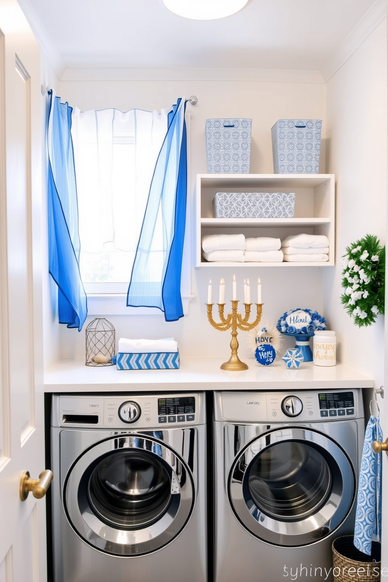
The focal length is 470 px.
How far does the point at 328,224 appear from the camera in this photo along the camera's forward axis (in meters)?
2.43

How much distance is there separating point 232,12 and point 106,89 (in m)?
0.93

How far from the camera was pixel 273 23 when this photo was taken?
2.12 metres

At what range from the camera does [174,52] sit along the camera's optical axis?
240 centimetres

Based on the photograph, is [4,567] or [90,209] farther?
[90,209]

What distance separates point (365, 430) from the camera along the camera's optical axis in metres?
2.04

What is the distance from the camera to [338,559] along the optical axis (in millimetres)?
1917

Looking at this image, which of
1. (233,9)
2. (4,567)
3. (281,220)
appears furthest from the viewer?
(281,220)

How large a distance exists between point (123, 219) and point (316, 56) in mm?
1336

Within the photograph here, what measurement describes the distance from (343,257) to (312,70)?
112cm

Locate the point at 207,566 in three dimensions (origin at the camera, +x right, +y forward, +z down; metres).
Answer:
(0.06, 2.09, 1.24)

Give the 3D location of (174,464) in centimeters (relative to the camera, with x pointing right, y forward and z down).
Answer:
(-8, 198, 74)

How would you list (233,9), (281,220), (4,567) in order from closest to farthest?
(4,567) < (233,9) < (281,220)

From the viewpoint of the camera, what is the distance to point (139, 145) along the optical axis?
8.38ft

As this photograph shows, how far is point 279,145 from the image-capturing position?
2.40m

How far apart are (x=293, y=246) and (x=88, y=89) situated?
4.72ft

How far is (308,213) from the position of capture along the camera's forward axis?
2686mm

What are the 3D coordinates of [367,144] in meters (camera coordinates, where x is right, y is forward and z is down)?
(0.78, 2.09, -0.66)

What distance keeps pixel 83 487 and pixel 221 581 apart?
2.39 feet

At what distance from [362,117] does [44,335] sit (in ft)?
6.00

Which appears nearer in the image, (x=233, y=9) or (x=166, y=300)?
(x=233, y=9)

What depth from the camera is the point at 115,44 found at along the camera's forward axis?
2330 millimetres
